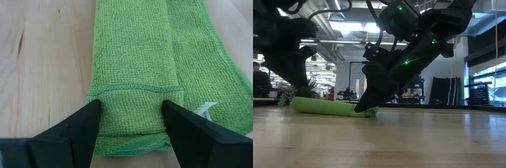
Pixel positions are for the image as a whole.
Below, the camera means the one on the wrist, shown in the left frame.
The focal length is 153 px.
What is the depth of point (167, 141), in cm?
10.2
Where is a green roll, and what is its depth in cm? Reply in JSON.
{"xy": [130, 105], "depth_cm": 10.6}
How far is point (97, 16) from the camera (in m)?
0.137
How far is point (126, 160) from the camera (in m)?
0.103
